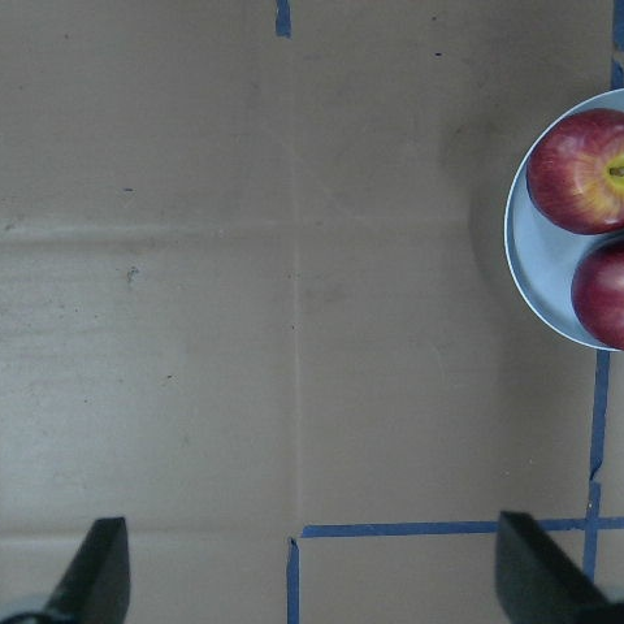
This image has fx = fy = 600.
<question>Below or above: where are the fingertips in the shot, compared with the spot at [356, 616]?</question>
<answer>above</answer>
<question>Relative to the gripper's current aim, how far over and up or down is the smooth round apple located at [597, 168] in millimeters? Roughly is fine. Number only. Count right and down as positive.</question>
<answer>(188, -124)</answer>
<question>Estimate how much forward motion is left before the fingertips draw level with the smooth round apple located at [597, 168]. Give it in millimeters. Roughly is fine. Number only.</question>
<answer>220</answer>
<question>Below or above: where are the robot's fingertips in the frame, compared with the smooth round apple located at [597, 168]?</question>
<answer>below</answer>
